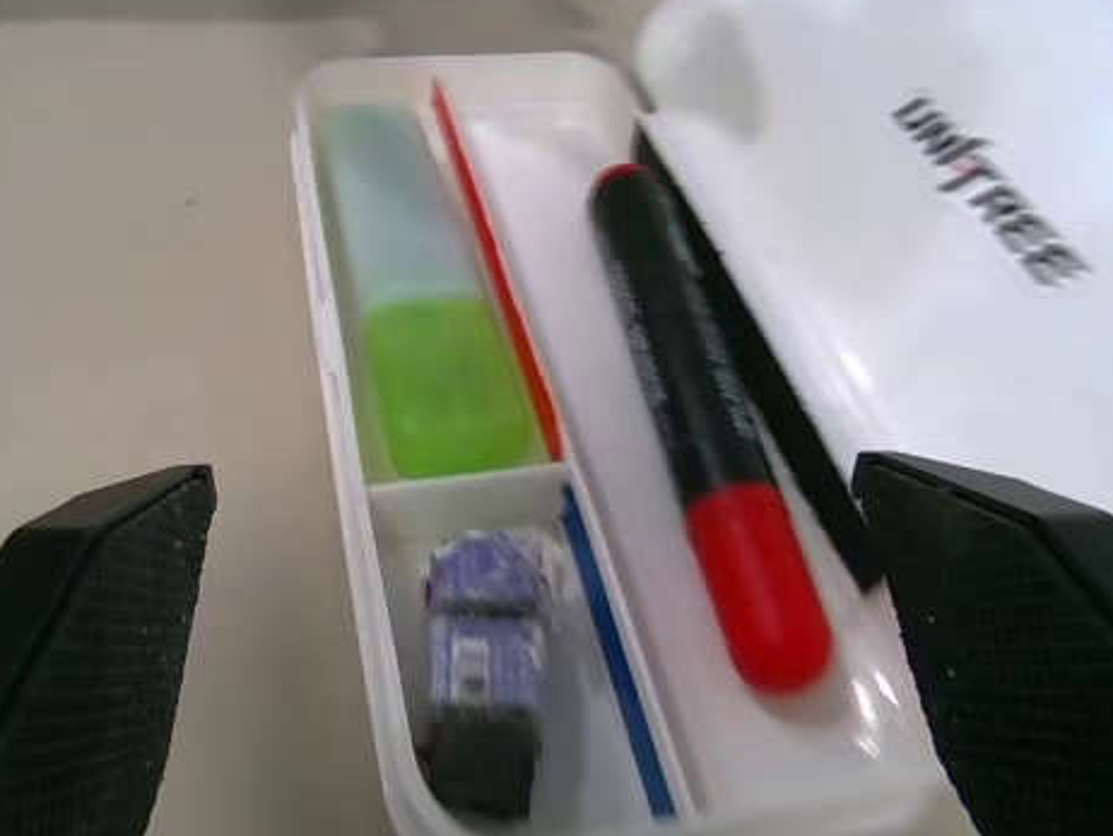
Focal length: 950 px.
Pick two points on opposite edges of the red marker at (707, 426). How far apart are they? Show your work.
True size ≈ 1.8 cm
Edges: (664, 442), (750, 412)
Apparent size = √((750 − 664)² + (442 − 412)²) = 91 px
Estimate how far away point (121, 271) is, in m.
0.225
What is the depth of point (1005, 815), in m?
0.075
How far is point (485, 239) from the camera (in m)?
0.226
